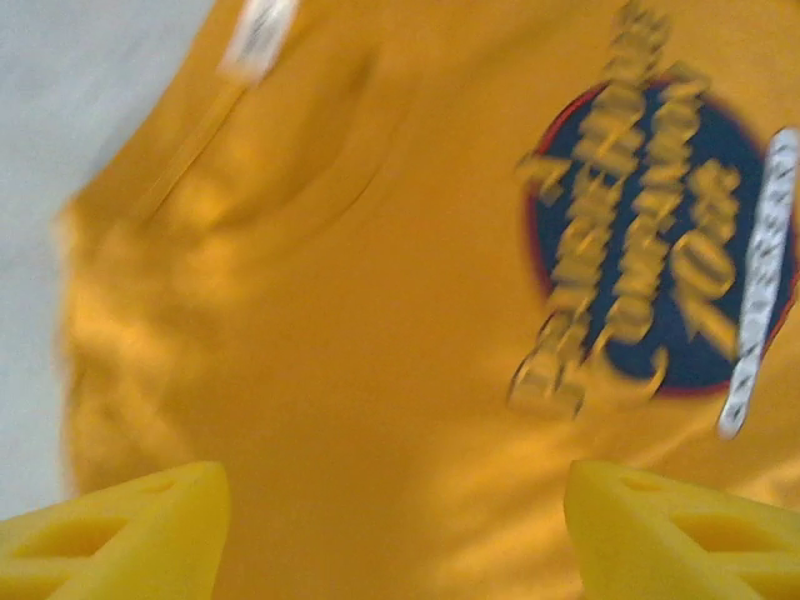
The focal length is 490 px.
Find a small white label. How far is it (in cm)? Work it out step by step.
Position in the image: (265, 24)
Opposite edges: (237, 26), (282, 44)
Apparent size = sqrt((282 - 237)^2 + (44 - 26)^2) = 48 px
True size: about 1.9 cm
Distance from the camera = focal length * true size / apparent size = 490 * 1.9 / 48 = 19.4 cm
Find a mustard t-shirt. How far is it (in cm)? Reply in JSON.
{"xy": [418, 269], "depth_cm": 20.4}
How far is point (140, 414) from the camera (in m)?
0.175
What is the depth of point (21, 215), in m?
0.174
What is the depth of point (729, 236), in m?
0.247
